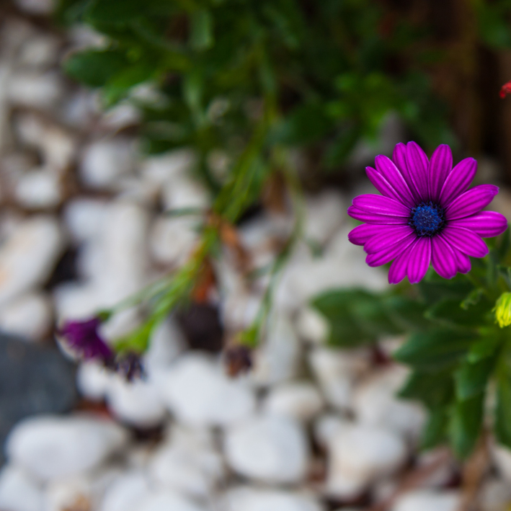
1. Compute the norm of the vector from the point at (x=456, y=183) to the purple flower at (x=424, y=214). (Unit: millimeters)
16
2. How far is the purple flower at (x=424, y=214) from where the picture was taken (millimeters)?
282
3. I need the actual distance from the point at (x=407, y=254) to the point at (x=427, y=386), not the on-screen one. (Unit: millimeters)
148
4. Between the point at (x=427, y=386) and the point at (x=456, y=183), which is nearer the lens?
point at (x=456, y=183)
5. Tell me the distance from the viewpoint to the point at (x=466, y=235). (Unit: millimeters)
269
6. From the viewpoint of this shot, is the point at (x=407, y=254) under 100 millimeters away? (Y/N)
N
